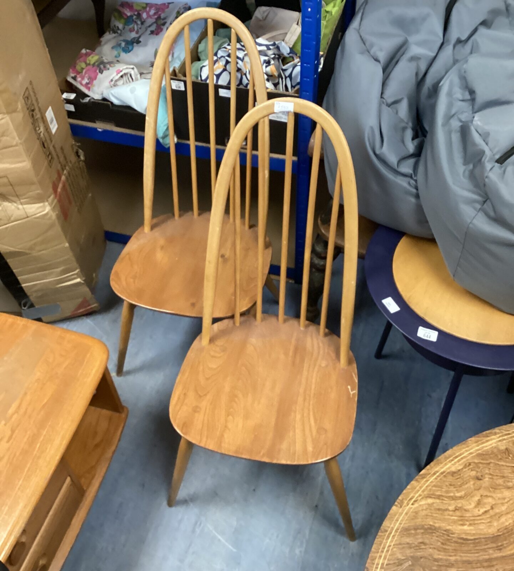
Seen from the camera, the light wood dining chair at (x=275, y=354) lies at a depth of 1.73 metres.
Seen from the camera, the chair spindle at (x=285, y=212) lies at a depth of 1.60 metres.
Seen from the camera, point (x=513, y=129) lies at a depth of 1.61 metres.
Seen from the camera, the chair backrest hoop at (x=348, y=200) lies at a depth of 1.50 metres.
